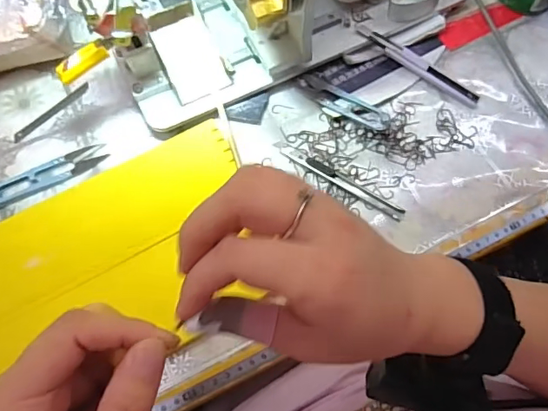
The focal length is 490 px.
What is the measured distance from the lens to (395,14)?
1.497ft

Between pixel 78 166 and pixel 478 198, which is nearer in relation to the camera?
pixel 478 198

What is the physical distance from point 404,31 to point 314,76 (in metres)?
0.101

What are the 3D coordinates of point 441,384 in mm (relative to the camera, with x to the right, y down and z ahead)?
(94, 99, 264)

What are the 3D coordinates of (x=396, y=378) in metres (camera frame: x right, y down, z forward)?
(0.071, 0.097, 0.273)

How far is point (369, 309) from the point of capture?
203mm

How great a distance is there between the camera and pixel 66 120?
47.3 centimetres

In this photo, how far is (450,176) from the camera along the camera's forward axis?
1.372ft

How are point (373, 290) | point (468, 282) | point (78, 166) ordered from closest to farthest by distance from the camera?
point (373, 290)
point (468, 282)
point (78, 166)

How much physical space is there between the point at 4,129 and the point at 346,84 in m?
0.312

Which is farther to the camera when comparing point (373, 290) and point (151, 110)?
point (151, 110)

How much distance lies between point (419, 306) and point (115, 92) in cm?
36.6

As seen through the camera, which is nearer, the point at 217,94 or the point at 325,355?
the point at 325,355

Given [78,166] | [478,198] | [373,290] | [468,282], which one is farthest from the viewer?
[78,166]

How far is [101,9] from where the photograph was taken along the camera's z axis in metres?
0.349

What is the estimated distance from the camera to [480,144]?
42.8 centimetres

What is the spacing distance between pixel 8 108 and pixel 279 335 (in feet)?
1.266

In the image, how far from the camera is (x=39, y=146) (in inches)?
18.32

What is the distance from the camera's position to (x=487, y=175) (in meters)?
0.415

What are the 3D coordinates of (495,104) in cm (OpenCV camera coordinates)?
(21.5, -9.8, 44.0)

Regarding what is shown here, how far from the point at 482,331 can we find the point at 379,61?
0.993 ft

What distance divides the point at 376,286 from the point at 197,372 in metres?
0.225

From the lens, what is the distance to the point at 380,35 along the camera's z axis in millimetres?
451
